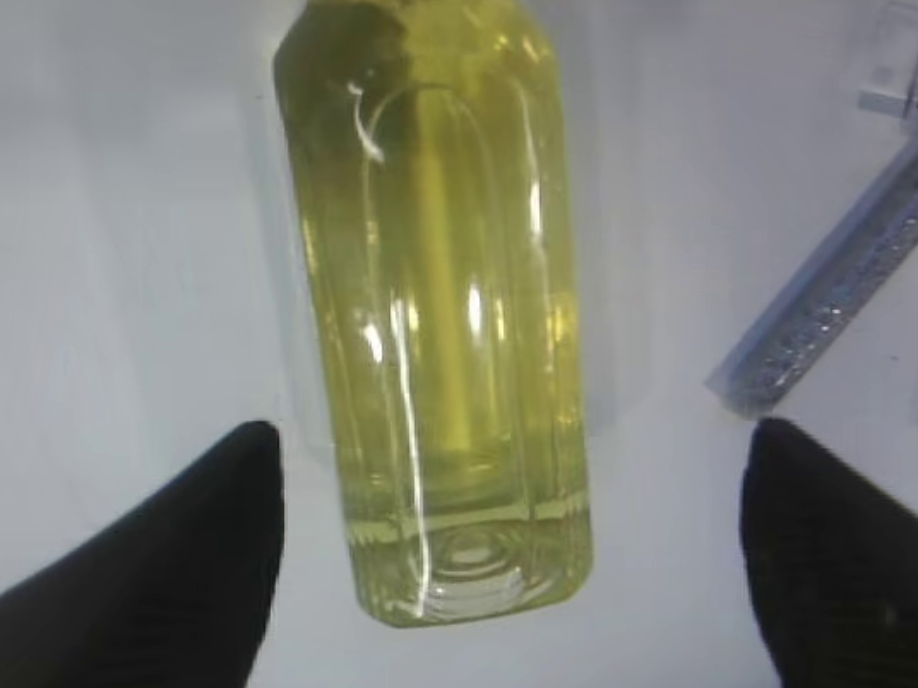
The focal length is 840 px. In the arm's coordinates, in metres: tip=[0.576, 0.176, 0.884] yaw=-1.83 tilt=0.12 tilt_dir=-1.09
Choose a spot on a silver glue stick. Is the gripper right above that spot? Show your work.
Silver glue stick: pixel (858, 276)
Going straight down, the gripper lands at: (485, 323)
Offset right in the picture ≈ 0.111 m
Offset up in the picture ≈ -0.009 m, ignoring height (the point only appears above the landing spot because of the viewpoint)
Picture right, in the arm's axes = (cos(yaw), sin(yaw)) = (cos(-1.83), sin(-1.83)) = (-0.256, -0.967)
Picture up, in the arm's axes = (-sin(yaw), cos(yaw)) = (0.967, -0.256)
Move = offset right × picture right + offset up × picture up = 0.111 × (-0.256, -0.967) + (-0.009) × (0.967, -0.256) = (-0.037, -0.105) m
Target = tip + move = (0.576, 0.176) + (-0.037, -0.105) = (0.539, 0.071) m
Length of the move = √((-0.037)² + (-0.105)²) = 0.111 m
Lined up (within 0.02 m)? 0.111 ≥ 0.02, so no
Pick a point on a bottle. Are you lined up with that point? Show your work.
Bottle: pixel (434, 286)
Going straight down, the gripper lands at: (485, 323)
Offset right in the picture ≈ -0.011 m
Offset up in the picture ≈ 0.009 m
Picture right, in the arm's axes = (cos(yaw), sin(yaw)) = (cos(-1.83), sin(-1.83)) = (-0.256, -0.967)
Picture up, in the arm's axes = (-sin(yaw), cos(yaw)) = (0.967, -0.256)
Move = offset right × picture right + offset up × picture up = -0.011 × (-0.256, -0.967) + 0.009 × (0.967, -0.256) = (0.012, 0.008) m
Target = tip + move = (0.576, 0.176) + (0.012, 0.008) = (0.588, 0.184) m
Length of the move = √(0.012² + 0.008²) = 0.014 m
Lined up (within 0.02 m)? 0.014 < 0.02, so yes
